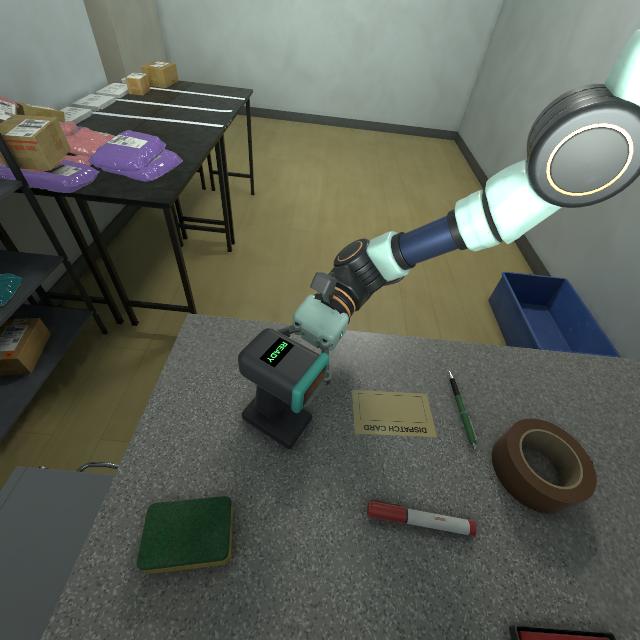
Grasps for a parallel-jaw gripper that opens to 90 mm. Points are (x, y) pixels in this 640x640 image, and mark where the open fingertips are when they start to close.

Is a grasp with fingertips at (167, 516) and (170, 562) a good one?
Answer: No

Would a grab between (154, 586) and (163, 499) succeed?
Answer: Yes

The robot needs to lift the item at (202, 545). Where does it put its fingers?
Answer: [[185, 581], [195, 495]]

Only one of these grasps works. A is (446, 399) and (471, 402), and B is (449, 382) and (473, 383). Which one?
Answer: A

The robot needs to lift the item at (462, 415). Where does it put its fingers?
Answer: [[444, 402], [474, 402]]

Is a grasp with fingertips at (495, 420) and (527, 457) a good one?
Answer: Yes

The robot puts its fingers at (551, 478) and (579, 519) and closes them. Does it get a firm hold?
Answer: Yes

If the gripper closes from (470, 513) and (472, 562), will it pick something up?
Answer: No

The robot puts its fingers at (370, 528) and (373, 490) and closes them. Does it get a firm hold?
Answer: No

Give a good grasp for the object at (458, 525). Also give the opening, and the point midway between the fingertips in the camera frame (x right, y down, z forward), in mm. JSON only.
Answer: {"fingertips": [[418, 503], [420, 537]], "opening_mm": 39, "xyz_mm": [127, 256, 440]}

